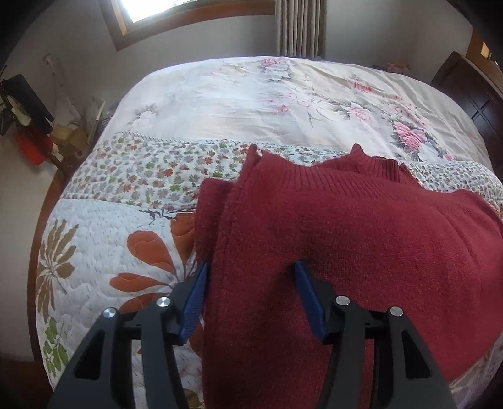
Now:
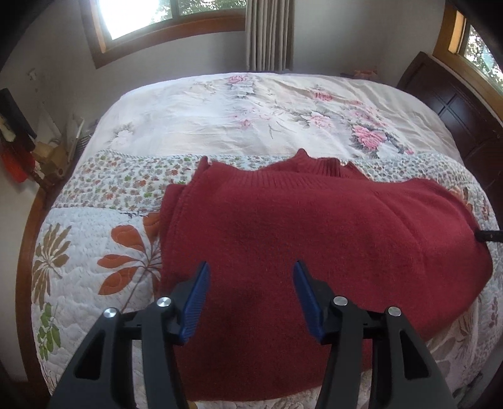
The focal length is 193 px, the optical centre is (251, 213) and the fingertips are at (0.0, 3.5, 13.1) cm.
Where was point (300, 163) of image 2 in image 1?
[359, 161]
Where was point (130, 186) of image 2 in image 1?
[153, 176]
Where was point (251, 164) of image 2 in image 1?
[302, 157]
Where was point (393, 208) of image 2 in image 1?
[455, 227]
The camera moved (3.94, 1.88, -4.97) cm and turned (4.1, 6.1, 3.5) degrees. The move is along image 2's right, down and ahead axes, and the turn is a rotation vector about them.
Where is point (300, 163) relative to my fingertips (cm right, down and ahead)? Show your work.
Match in image 1: (359, 161)
Lens distortion: too large to triangulate
Estimated depth ≈ 29.2 cm
Right of the camera ≈ 7.7 cm
Down from the camera ≈ -8.0 cm
Offset = (right, down, depth) − fingertips = (7.7, -8.0, 29.2) − (0.0, 3.5, 13.1) = (7.7, -11.5, 16.1) cm
Would the fingertips close on that exact spot? no
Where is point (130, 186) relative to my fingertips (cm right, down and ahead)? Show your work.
Match in image 1: (153, 176)
Lens distortion: too large to triangulate
Estimated depth ≈ 26.4 cm
Right of the camera ≈ -19.5 cm
Down from the camera ≈ -4.4 cm
Offset = (right, down, depth) − fingertips = (-19.5, -4.4, 26.4) − (0.0, 3.5, 13.1) = (-19.5, -7.9, 13.3) cm
Would the fingertips close on that exact spot? no
